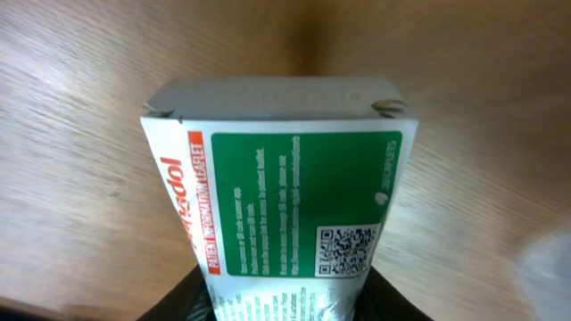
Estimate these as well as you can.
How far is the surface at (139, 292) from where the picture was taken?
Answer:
7.4 inches
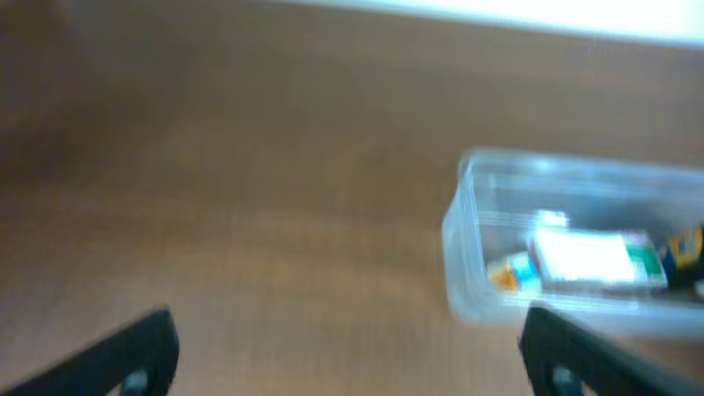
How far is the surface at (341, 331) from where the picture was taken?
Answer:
12.6 inches
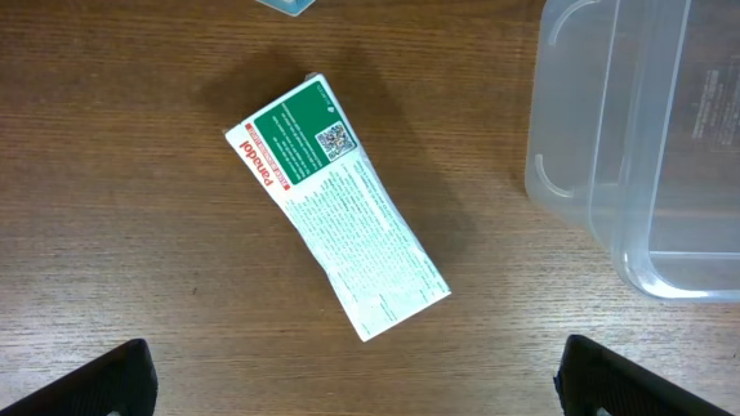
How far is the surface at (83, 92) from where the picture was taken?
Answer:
7.9 inches
